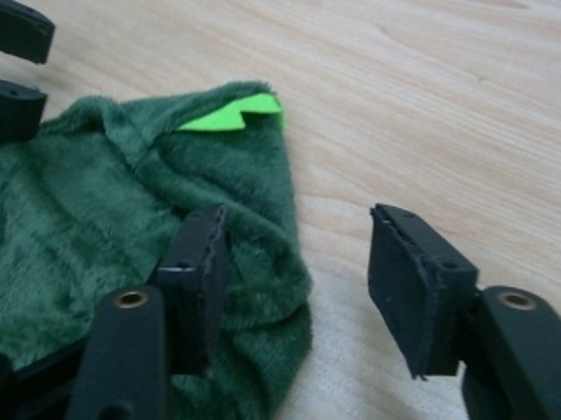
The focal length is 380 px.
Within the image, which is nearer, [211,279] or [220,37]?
[211,279]

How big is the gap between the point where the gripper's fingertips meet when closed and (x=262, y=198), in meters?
0.020

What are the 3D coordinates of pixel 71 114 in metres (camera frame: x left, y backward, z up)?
(0.091, -0.161, 0.041)

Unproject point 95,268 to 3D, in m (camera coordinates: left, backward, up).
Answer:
(0.051, -0.103, -0.016)

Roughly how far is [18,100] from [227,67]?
0.095 m

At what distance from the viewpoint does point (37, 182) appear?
14.5 cm

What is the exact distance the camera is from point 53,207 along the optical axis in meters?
0.138

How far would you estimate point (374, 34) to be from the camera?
0.198 m

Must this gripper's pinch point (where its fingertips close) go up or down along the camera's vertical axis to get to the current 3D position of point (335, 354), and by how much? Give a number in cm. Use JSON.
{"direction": "down", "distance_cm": 3.7}

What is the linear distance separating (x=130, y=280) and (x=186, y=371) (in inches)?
1.57

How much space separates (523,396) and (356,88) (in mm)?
150

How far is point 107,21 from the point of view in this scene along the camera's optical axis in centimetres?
22.4

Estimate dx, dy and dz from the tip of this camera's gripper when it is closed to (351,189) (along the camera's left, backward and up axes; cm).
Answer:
(-2.3, -3.5, 1.4)

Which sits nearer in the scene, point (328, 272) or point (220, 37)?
point (328, 272)

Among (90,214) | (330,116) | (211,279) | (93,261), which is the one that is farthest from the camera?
(330,116)

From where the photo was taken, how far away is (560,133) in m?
0.155

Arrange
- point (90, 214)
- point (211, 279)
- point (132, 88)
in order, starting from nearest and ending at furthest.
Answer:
point (211, 279) < point (90, 214) < point (132, 88)

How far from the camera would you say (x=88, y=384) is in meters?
0.048

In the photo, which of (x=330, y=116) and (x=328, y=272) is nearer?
(x=328, y=272)

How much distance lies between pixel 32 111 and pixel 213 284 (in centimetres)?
11.9

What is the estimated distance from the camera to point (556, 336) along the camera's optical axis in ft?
0.191

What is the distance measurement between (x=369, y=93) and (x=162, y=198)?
10.3 cm

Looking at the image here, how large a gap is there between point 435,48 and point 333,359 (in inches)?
6.17

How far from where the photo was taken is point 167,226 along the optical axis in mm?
123

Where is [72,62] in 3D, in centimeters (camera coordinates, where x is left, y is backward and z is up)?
(11.5, -20.5, 8.2)

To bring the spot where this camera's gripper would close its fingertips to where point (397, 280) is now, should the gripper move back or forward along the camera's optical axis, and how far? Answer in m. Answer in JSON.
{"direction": "back", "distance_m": 0.028}

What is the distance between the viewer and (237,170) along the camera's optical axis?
134mm
